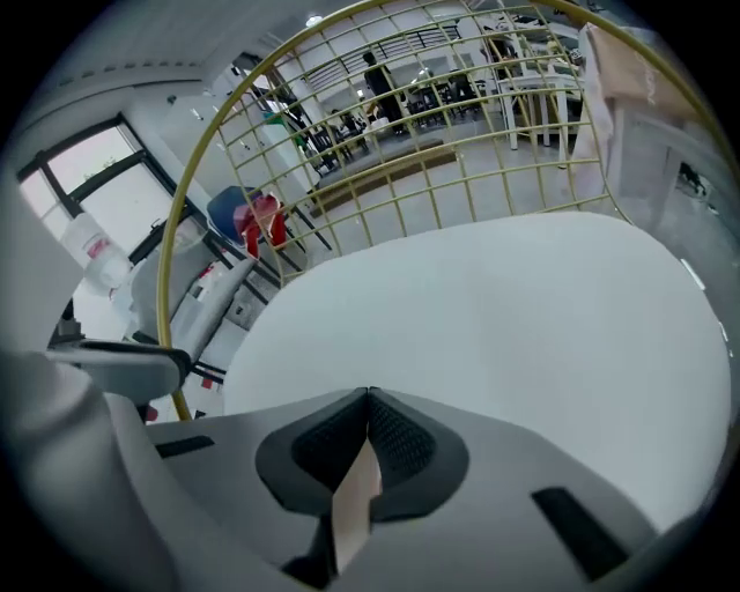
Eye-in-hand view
**How far from the camera would you say the spot at (300, 405) is? Round it.**
approximately 8 cm

**Say which is more distant from the camera: the spot at (334, 252) or the spot at (486, 423).**
the spot at (334, 252)

**From where this photo was taken, how far away is the spot at (337, 406)? Round it.**
approximately 8 cm

**Need depth of the spot at (434, 437) from the camera. Round it.**
approximately 6 cm

**What's the depth of the spot at (398, 157) in this frame? Round it.**
approximately 167 cm

